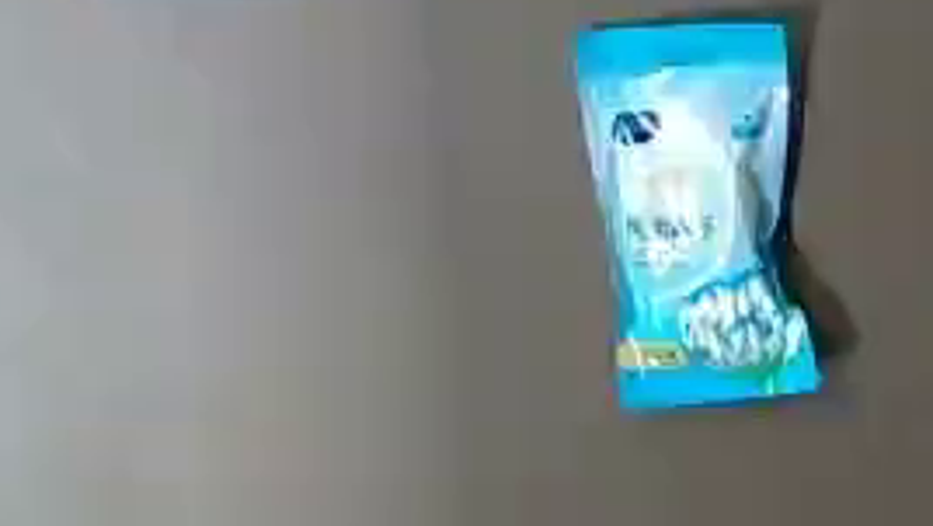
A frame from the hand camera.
Quick check: is the gauze packet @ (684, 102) less than 10 centimetres wide?
A. No
B. Yes
-> B
which way should the gauze packet move sideways to be horizontally centered in the image? pick one please.
A. left
B. right
-> A
